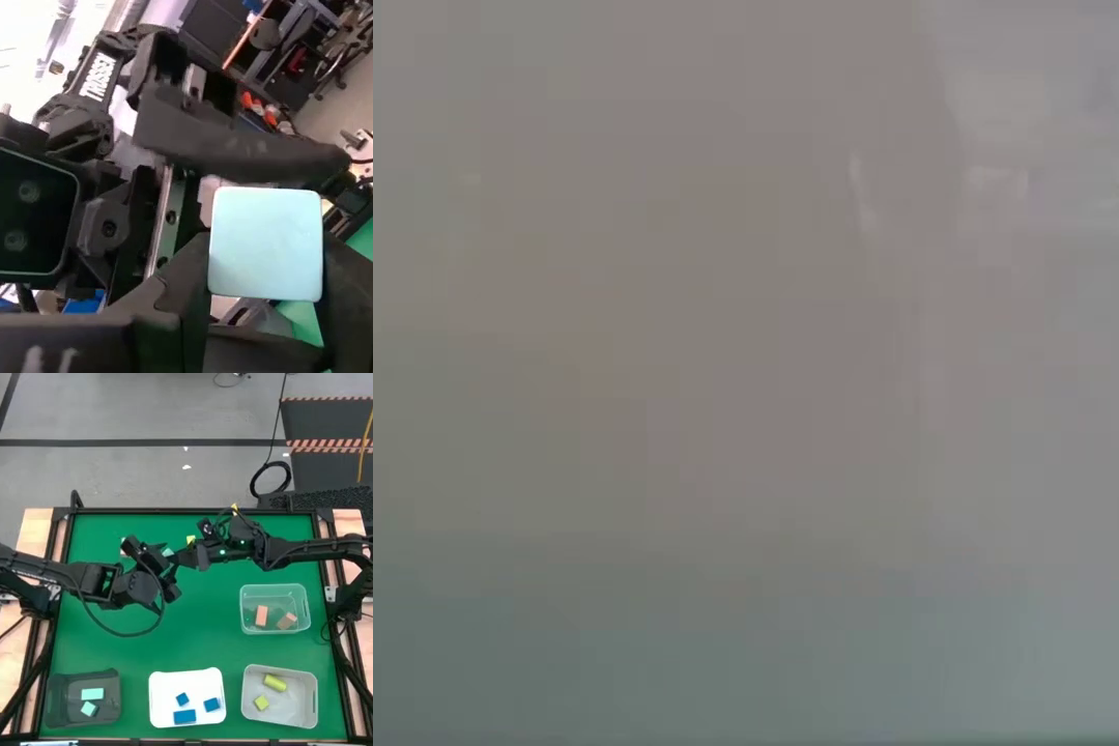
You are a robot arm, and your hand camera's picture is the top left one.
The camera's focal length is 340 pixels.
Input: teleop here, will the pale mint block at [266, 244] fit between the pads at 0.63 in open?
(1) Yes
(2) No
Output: (2)
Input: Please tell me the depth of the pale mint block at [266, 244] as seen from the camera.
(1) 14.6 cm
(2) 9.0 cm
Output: (2)
